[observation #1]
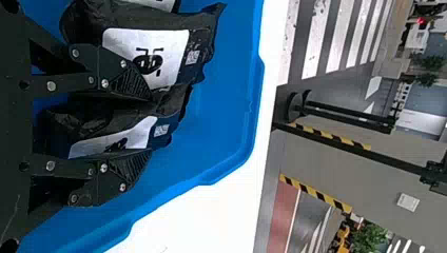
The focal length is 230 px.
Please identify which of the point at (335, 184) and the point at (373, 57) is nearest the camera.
the point at (335, 184)
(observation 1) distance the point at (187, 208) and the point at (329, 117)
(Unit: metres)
2.12 m
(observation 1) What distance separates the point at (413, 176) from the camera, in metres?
1.82 m
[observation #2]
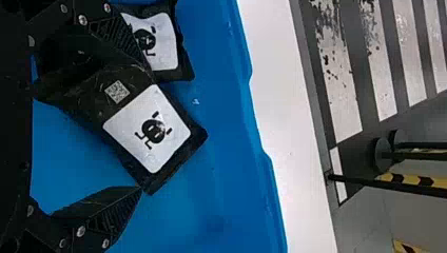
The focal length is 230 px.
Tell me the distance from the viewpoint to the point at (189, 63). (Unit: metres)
0.25 m
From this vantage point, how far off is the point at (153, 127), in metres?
0.20 m
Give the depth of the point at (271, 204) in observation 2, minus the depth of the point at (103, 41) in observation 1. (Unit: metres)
0.09 m
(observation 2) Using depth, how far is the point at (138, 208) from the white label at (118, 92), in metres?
0.12 m
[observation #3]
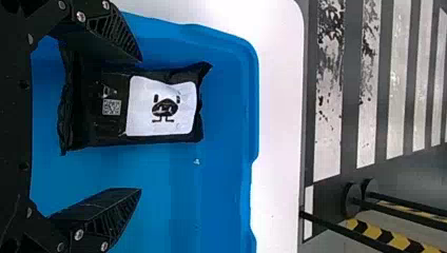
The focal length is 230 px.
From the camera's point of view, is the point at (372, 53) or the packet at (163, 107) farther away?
the point at (372, 53)
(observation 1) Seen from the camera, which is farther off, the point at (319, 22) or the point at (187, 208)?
the point at (319, 22)
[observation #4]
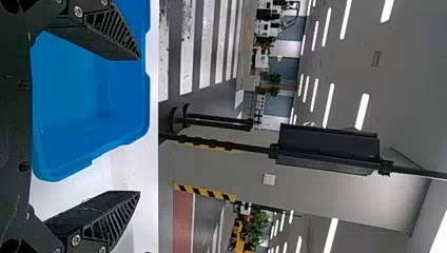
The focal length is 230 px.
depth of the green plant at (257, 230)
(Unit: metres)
10.14 m
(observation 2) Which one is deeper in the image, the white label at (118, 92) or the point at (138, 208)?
the point at (138, 208)
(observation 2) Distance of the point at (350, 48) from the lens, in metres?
1.89 m
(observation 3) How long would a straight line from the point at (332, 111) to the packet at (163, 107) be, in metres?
1.92 m
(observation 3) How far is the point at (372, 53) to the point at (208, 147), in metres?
2.61 m
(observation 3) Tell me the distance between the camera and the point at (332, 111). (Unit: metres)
1.87 m
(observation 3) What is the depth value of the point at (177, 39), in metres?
0.18 m
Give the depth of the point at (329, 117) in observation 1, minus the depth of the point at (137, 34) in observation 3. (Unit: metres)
2.00 m
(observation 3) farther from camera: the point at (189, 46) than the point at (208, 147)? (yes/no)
no
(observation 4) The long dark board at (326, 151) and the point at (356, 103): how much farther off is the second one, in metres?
2.69 m
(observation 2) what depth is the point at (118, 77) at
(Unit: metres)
0.18 m
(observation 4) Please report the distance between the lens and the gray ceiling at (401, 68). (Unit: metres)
3.04 m
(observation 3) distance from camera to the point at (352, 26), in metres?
2.00 m
